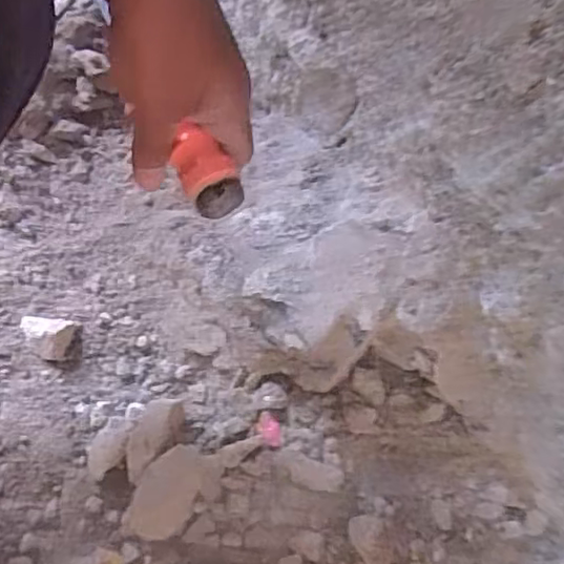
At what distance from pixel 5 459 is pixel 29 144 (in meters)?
0.345

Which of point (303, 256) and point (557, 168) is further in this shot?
point (303, 256)

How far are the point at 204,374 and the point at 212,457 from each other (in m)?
0.084

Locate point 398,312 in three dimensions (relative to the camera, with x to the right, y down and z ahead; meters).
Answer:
(0.091, 0.025, 0.534)

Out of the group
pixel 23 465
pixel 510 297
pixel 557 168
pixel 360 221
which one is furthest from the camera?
pixel 23 465

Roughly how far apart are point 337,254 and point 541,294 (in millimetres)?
159

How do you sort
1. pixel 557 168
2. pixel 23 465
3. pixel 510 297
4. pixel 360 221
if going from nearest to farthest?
pixel 557 168
pixel 510 297
pixel 360 221
pixel 23 465

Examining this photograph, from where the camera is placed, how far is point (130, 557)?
0.571 m

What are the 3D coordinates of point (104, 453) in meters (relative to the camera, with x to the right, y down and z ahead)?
(-0.167, 0.161, 0.595)

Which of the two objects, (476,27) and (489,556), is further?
(489,556)

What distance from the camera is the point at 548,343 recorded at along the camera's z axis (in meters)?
0.472

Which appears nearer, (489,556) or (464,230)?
(464,230)

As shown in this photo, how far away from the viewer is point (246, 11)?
0.628 m

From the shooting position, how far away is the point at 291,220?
592 mm

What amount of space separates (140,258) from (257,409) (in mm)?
205

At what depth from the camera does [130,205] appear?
0.706m

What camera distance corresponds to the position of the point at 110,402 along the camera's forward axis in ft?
2.077

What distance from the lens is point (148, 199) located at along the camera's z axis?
70.1cm

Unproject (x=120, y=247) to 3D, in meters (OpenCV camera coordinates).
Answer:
(-0.174, -0.037, 0.690)

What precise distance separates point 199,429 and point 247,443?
60 mm

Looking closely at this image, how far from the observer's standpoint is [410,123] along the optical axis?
496 millimetres

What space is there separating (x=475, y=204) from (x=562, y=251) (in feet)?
0.227

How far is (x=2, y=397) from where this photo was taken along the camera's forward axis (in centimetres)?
62.5
